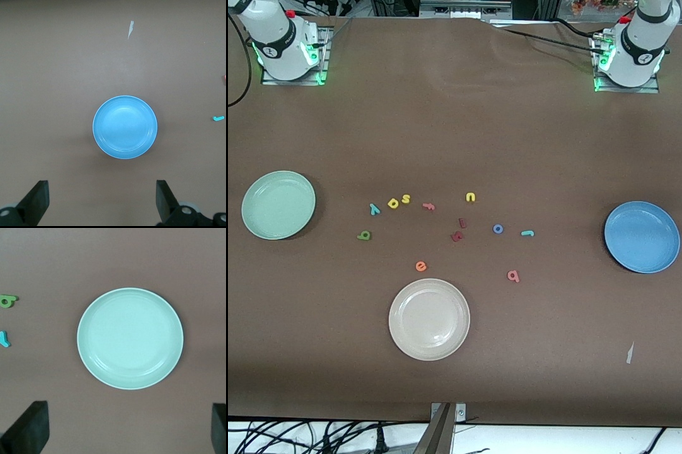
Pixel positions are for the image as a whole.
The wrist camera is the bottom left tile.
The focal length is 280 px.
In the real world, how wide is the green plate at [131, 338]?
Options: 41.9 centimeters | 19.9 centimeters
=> 19.9 centimeters
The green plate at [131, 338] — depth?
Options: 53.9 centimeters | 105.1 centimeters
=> 53.9 centimeters
